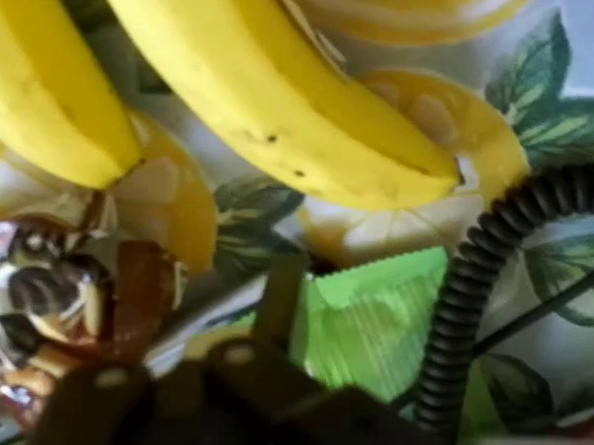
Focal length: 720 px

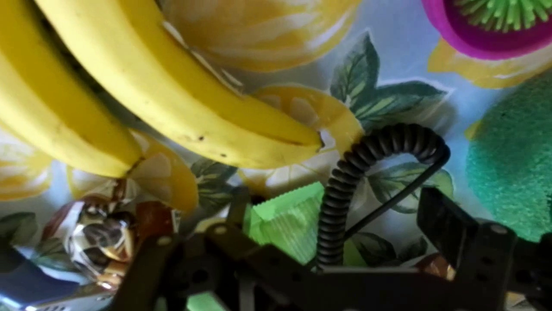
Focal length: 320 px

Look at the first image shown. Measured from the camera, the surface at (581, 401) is 26 centimetres away.
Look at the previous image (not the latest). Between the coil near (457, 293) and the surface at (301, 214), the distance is 5 centimetres.
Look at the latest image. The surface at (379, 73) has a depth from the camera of 15 centimetres.
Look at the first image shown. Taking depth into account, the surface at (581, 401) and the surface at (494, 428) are 3 centimetres apart.
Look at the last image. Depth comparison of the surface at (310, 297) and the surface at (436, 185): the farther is the surface at (436, 185).
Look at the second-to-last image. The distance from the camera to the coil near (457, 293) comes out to 22 centimetres.
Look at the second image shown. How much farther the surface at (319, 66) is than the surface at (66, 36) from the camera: 4 centimetres.
